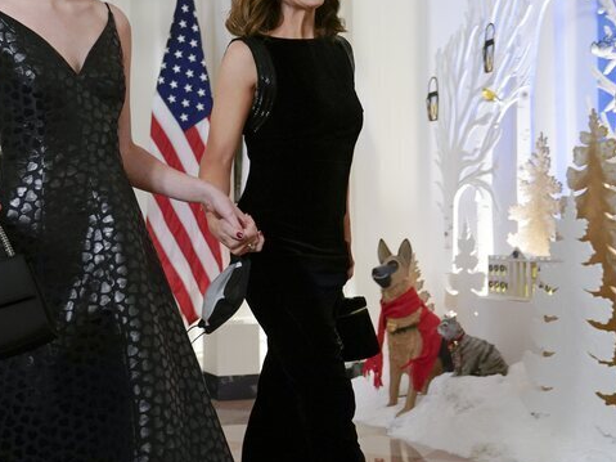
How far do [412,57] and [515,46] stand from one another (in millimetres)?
1079

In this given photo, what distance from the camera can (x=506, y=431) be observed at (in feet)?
15.5

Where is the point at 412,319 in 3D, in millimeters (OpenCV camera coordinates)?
(483, 413, 5469)

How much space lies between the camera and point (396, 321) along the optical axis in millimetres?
5488

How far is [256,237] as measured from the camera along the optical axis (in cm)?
224

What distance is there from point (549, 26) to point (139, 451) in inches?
218

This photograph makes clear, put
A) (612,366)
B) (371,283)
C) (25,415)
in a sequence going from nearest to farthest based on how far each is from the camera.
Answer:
(25,415) < (612,366) < (371,283)

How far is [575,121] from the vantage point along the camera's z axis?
683cm

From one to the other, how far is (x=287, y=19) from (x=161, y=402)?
1.02m

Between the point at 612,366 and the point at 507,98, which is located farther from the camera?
the point at 507,98

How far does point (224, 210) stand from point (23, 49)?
46 centimetres

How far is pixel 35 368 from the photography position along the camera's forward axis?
1886mm

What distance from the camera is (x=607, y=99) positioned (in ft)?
21.3

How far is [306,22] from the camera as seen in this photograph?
102 inches

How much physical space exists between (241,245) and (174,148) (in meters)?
4.16

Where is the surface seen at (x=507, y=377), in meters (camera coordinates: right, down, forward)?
(0.89, 0.66, 5.28)

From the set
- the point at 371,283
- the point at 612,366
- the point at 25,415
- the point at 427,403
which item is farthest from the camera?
the point at 371,283

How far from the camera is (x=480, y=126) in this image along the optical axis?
654cm

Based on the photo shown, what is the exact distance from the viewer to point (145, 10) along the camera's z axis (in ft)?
21.9

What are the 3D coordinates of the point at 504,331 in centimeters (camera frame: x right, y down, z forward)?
(91, 46, 547)

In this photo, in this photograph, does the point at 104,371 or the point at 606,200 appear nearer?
the point at 104,371

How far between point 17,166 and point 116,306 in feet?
0.98
